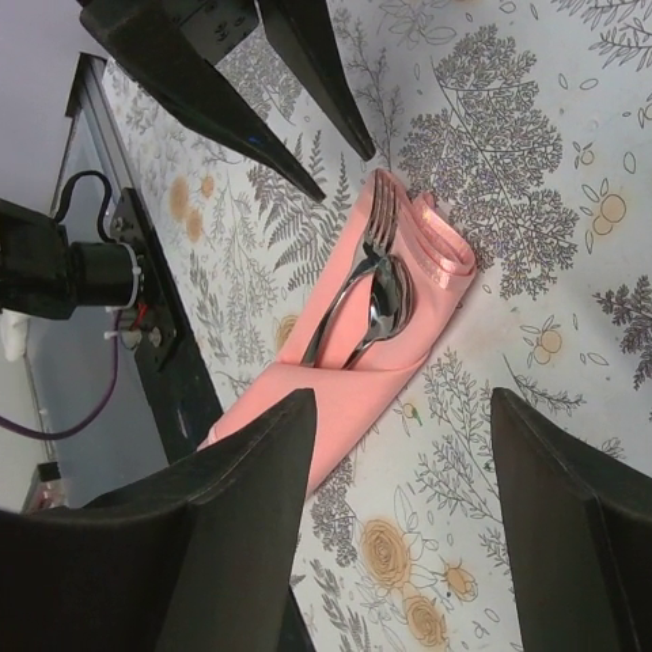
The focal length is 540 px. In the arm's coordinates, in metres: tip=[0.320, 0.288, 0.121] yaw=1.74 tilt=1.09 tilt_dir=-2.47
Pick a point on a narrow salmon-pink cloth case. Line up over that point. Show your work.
Narrow salmon-pink cloth case: pixel (353, 400)
Where the gripper would land: (571, 380)
Gap right in the image ≈ -0.118 m
Gap up in the image ≈ -0.015 m
Image right, in the arm's axes = (cos(yaw), sin(yaw)) = (cos(1.74), sin(1.74)) = (-0.168, 0.986)
Image up, in the arm's axes = (-sin(yaw), cos(yaw)) = (-0.986, -0.168)
Move = gap right × image right + gap up × image up = -0.118 × (-0.168, 0.986) + (-0.015) × (-0.986, -0.168) = (0.035, -0.114) m
New position = tip + move = (0.320, 0.288) + (0.035, -0.114) = (0.355, 0.174) m
Length of the move = √(0.035² + (-0.114)²) = 0.119 m
Already lined up (within 0.02 m)? 0.119 ≥ 0.02, so no
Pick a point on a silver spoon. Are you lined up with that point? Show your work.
Silver spoon: pixel (393, 292)
Where the gripper would land: (571, 380)
Gap right in the image ≈ -0.087 m
Gap up in the image ≈ 0.041 m
Image right, in the arm's axes = (cos(yaw), sin(yaw)) = (cos(1.74), sin(1.74)) = (-0.168, 0.986)
Image up, in the arm's axes = (-sin(yaw), cos(yaw)) = (-0.986, -0.168)
Move = gap right × image right + gap up × image up = -0.087 × (-0.168, 0.986) + 0.041 × (-0.986, -0.168) = (-0.026, -0.093) m
New position = tip + move = (0.320, 0.288) + (-0.026, -0.093) = (0.294, 0.195) m
Length of the move = √((-0.026)² + (-0.093)²) = 0.097 m
Lined up (within 0.02 m)? 0.097 ≥ 0.02, so no
